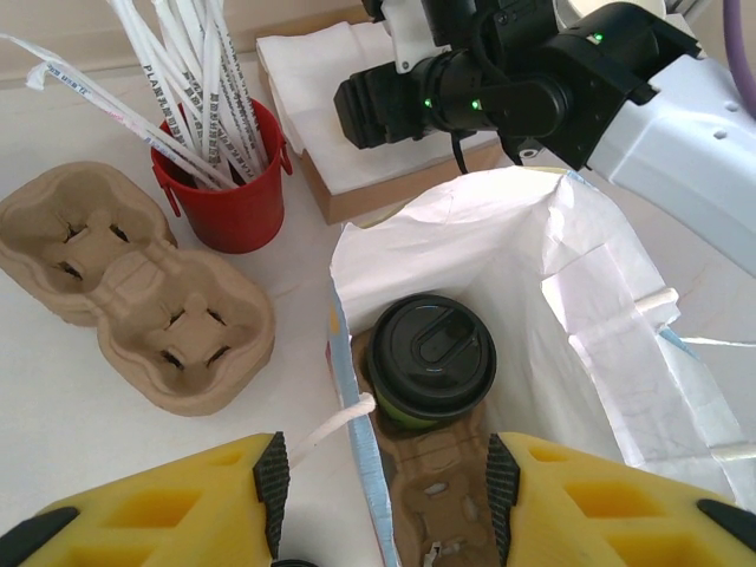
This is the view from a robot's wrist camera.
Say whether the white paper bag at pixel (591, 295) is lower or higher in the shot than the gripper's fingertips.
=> higher
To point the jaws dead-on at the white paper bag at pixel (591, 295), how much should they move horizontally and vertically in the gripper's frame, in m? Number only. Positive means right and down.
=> (0.100, 0.030)
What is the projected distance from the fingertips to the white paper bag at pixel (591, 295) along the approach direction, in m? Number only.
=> 0.130
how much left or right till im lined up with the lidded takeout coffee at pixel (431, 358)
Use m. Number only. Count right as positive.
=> 0.033
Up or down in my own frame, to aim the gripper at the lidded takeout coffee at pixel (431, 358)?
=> down
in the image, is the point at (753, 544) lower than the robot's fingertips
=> yes
